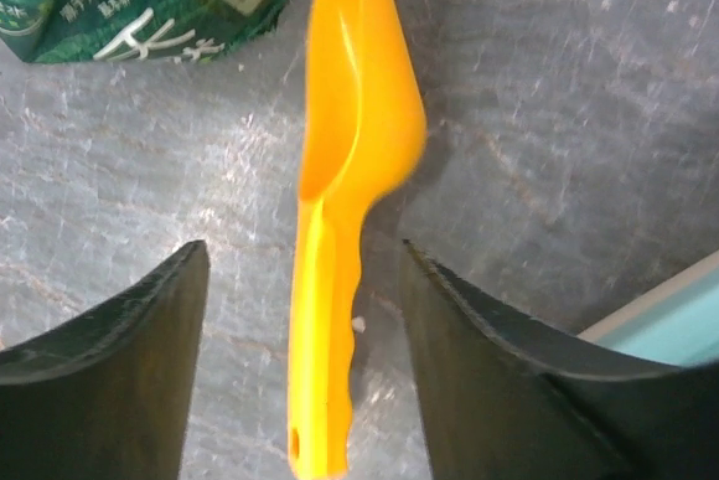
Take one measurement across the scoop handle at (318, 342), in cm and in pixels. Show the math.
Real size ≈ 2.7 cm
Edges: (290, 341), (353, 345)
Apparent size = sqrt((353 - 290)^2 + (345 - 341)^2) = 63 px
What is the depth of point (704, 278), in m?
0.147
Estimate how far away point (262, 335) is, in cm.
26.4
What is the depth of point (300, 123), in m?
0.258
